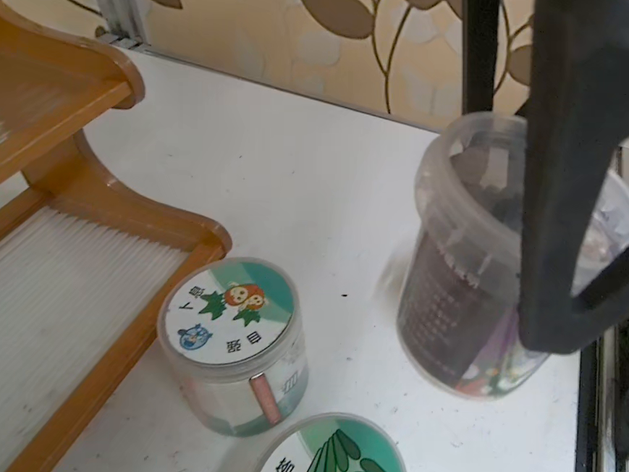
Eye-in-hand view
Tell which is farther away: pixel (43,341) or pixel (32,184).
pixel (32,184)
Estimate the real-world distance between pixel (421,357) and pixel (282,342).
roughly 17.7 cm
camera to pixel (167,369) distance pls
roughly 40.9 cm
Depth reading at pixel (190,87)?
roughly 67.9 cm
